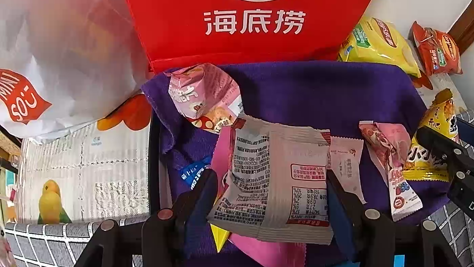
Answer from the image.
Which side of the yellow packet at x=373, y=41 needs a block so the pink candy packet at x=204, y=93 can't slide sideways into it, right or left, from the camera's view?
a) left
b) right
a)
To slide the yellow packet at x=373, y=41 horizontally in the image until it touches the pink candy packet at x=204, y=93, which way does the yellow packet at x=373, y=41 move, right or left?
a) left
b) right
a)
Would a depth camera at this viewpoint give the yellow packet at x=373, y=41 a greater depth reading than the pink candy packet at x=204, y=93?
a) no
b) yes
b)
